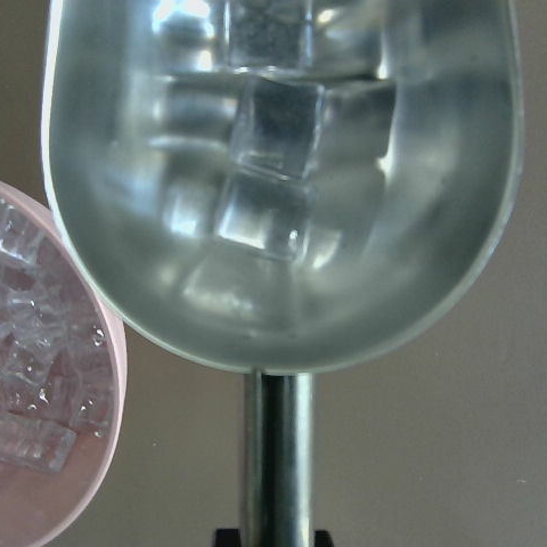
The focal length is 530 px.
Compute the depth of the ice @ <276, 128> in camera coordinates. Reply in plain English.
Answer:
Around 0.11 meters.
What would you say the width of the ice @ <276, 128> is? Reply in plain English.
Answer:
Close to 0.02 meters.
